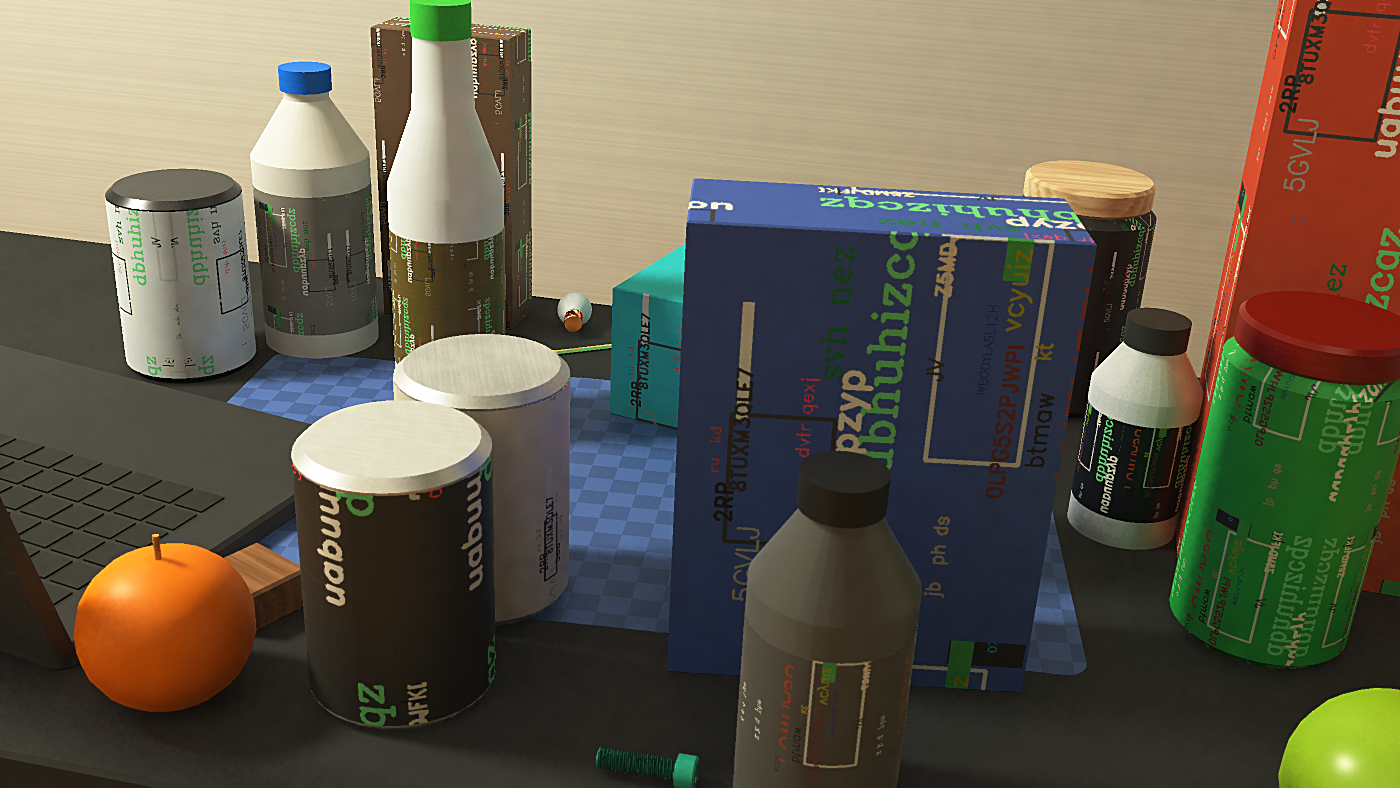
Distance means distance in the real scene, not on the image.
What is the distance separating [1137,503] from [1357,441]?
14.2cm

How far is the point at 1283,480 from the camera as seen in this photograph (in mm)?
576

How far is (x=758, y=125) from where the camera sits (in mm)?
1117

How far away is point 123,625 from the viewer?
52.1 centimetres

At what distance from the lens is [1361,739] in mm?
471

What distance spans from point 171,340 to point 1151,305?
71.7 cm

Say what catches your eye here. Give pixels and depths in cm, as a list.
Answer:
- can (182, 274): 80.0 cm
- box (888, 375): 53.3 cm

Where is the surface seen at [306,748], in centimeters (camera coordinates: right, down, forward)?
(-14.9, 13.4, 53.8)

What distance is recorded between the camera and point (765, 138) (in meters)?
1.120

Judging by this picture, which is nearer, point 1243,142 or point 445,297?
point 445,297

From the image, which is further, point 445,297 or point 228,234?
point 228,234

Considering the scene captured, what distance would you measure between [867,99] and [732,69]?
0.352 ft

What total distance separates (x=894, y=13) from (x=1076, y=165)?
279 millimetres

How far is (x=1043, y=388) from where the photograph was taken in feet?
1.749

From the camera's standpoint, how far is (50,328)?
89.5 cm

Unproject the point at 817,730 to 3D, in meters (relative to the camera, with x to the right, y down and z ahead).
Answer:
(0.039, 0.112, 0.475)

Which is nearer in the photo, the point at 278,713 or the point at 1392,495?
the point at 278,713

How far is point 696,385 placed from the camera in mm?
538
